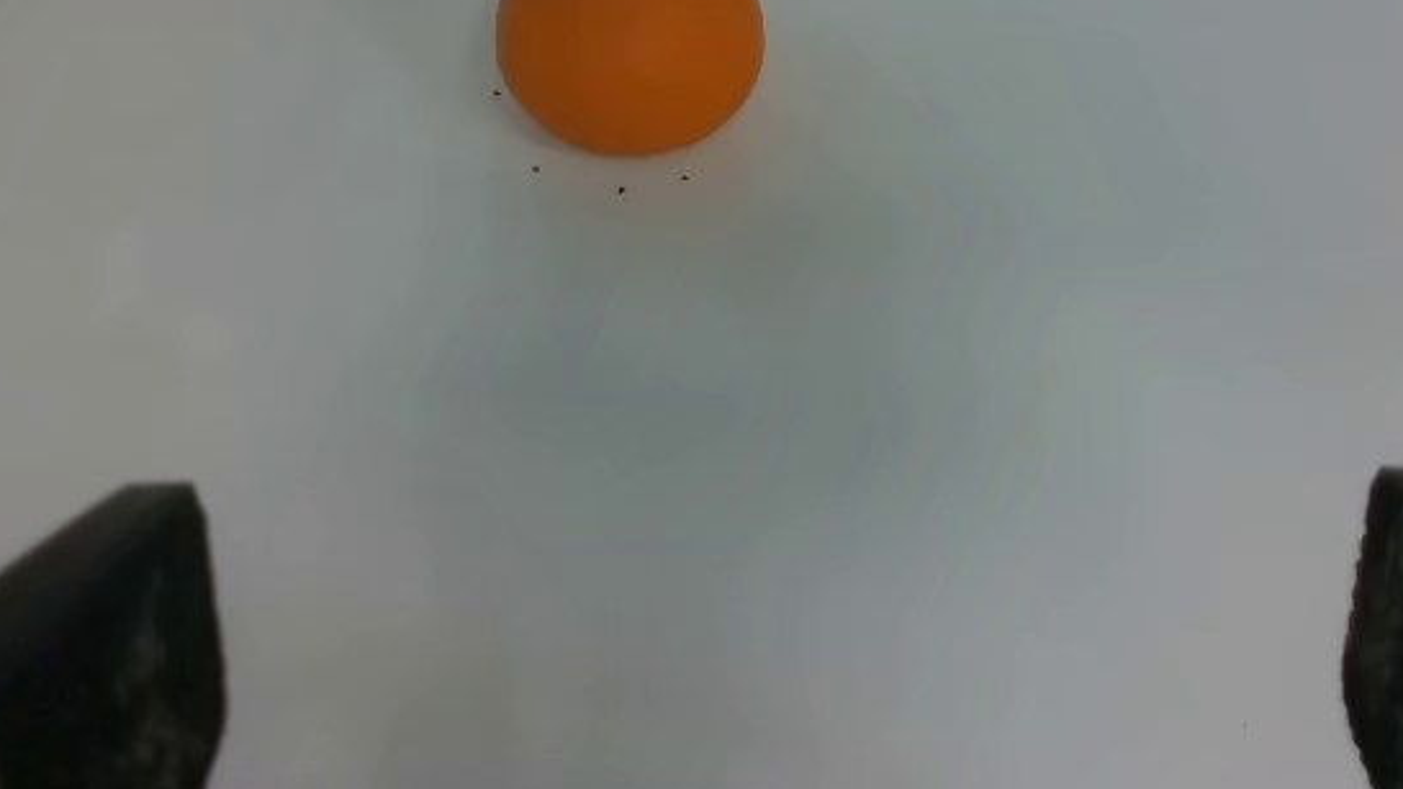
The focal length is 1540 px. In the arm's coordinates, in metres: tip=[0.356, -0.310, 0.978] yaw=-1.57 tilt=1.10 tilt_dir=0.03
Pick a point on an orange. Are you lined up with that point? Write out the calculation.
Orange: at (630, 39)
Going straight down, the gripper lands: below the picture
Error right in the picture ≈ -0.039 m
Error up in the picture ≈ 0.257 m
Picture right, in the arm's axes = (cos(yaw), sin(yaw)) = (cos(-1.57), sin(-1.57)) = (0.001, -1.000)
Picture up, in the arm's axes = (-sin(yaw), cos(yaw)) = (1.000, 0.001)
Move = error right × picture right + error up × picture up = -0.039 × (0.001, -1.000) + 0.257 × (1.000, 0.001) = (0.257, 0.039) m
Goal = tip + move = (0.356, -0.310) + (0.257, 0.039) = (0.613, -0.271) m
Length of the move = √(0.257² + 0.039²) = 0.260 m
Lined up (within 0.02 m)? 0.260 ≥ 0.02, so no
